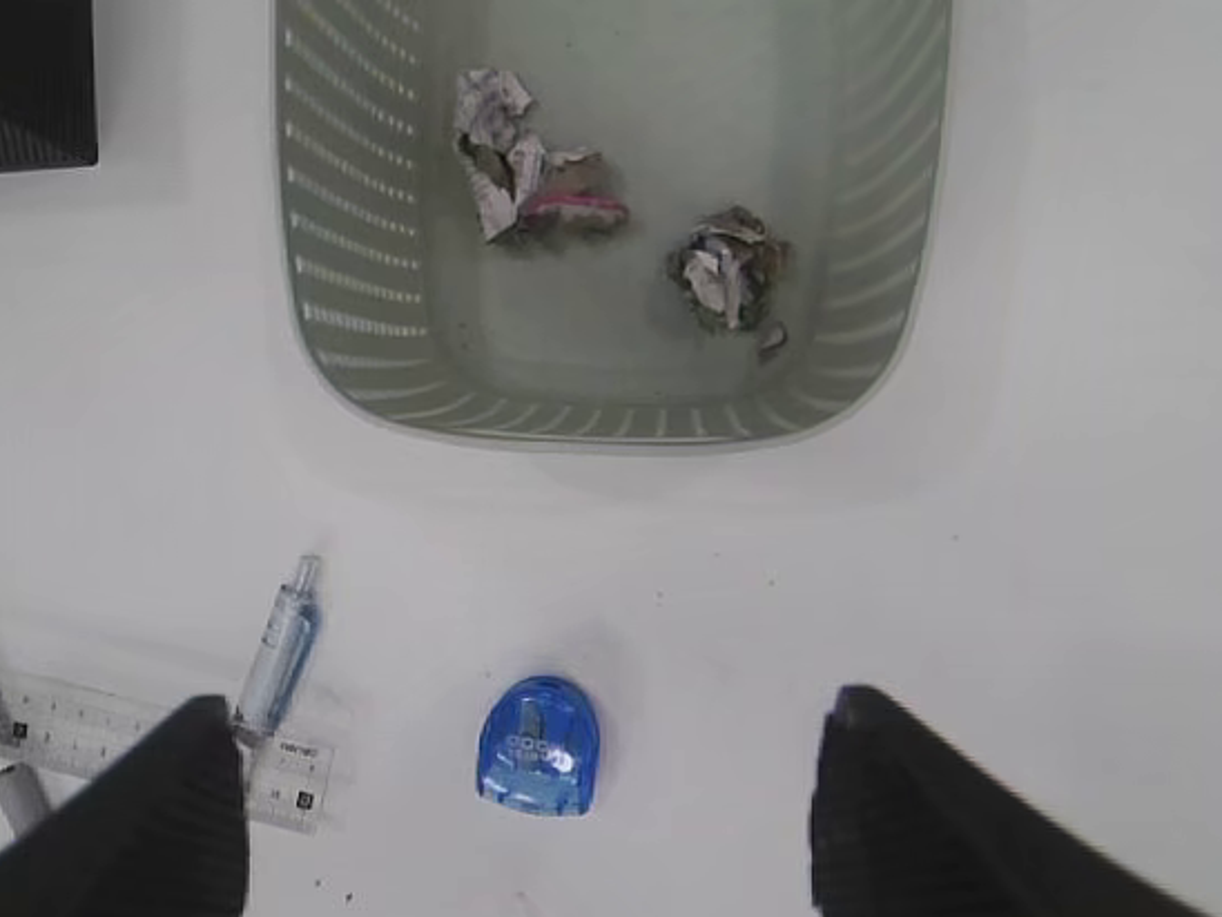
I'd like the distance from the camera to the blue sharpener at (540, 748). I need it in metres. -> 0.332 m.
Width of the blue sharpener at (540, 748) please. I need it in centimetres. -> 3.6 cm.
